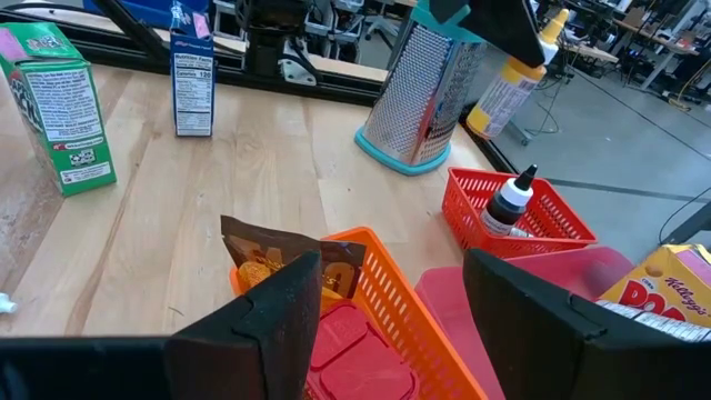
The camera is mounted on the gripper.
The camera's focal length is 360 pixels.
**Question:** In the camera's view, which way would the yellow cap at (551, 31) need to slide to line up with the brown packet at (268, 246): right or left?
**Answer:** left

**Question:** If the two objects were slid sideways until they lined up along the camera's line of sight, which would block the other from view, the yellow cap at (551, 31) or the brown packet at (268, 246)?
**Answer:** the brown packet

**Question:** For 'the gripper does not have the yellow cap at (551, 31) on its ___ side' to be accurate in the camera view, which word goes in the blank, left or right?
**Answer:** left

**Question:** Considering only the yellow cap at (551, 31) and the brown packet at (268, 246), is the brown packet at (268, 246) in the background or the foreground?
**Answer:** the foreground

